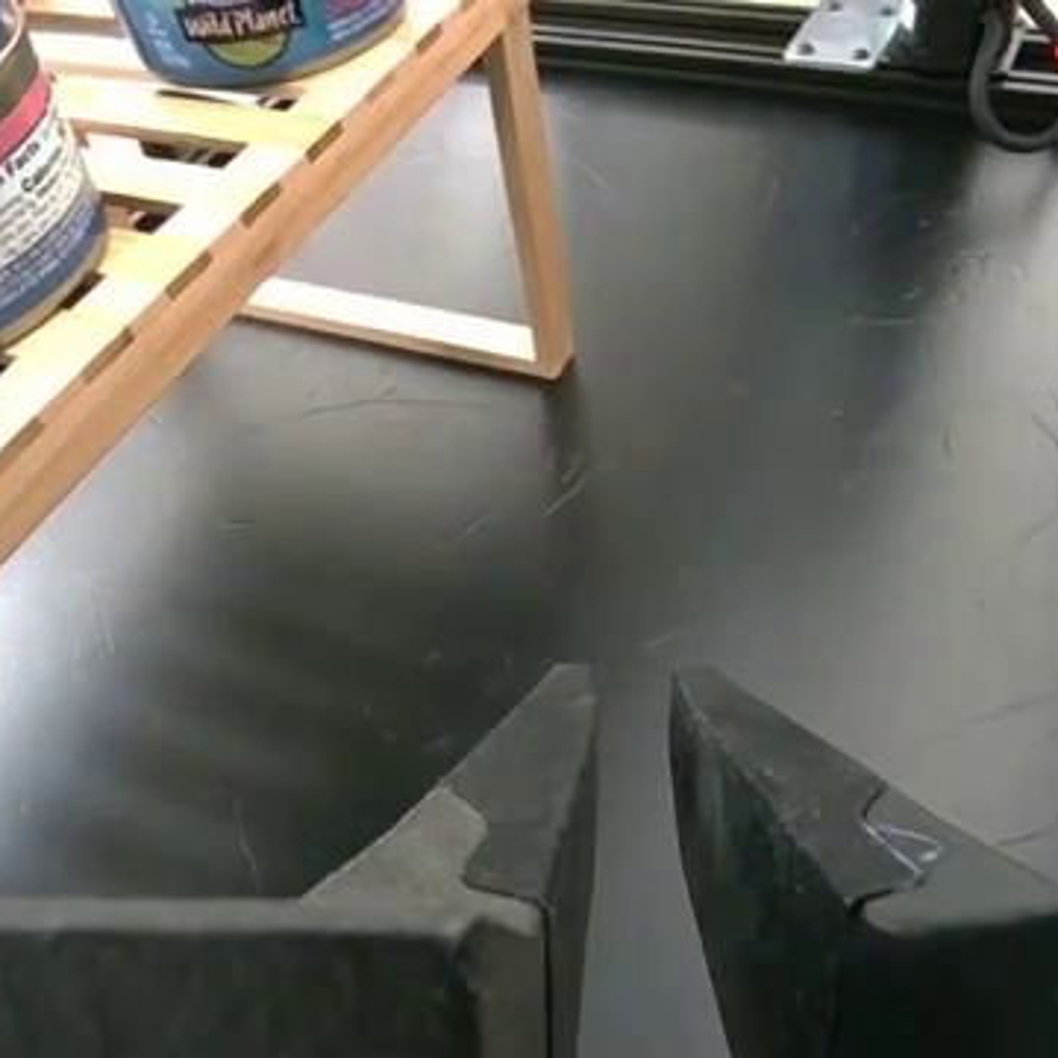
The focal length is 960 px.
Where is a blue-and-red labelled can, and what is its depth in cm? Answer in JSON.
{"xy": [216, 42], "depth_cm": 23.6}
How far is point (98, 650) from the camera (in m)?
0.353
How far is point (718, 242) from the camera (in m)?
0.459
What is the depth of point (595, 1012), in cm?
25.4
